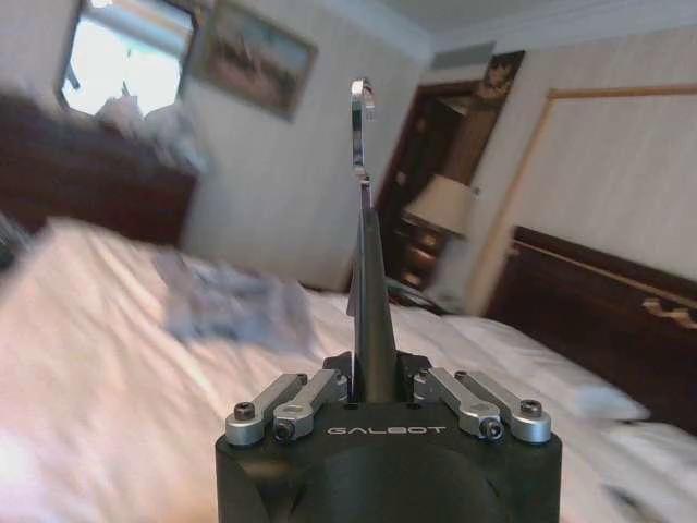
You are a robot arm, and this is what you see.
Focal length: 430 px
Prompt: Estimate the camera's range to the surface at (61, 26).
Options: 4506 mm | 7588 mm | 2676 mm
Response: 2676 mm

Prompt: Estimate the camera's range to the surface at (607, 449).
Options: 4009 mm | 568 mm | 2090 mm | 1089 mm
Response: 1089 mm

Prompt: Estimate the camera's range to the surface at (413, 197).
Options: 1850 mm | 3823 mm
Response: 3823 mm

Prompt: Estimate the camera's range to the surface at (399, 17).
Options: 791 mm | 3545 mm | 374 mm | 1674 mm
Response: 3545 mm

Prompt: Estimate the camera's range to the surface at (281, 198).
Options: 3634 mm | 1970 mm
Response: 3634 mm

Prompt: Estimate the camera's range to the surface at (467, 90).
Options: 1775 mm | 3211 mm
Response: 3211 mm

